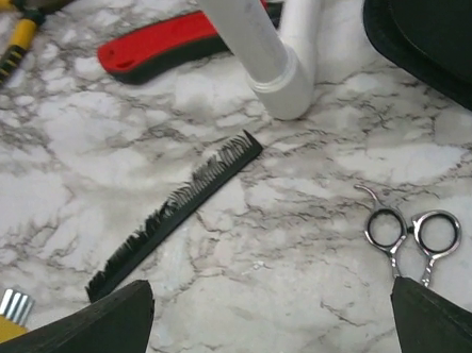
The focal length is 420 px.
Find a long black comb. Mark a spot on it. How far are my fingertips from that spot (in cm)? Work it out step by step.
Where the fingertips would meet: at (271, 289), depth ~ 14.9 cm
Long black comb: at (239, 151), depth ~ 29.5 cm
Forward = object depth - fingertip depth = 29.5 - 14.9 = 14.6 cm
Right of the fingertips ~ -2.9 cm
Down from the fingertips ~ -7.8 cm
Straight-line distance = sqrt(forward**2 + right**2 + down**2) = sqrt(14.6**2 + (-2.9)**2 + (-7.8)**2) = 16.8 cm
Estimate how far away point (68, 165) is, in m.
0.35
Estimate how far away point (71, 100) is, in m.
0.36
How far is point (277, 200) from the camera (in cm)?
28.0
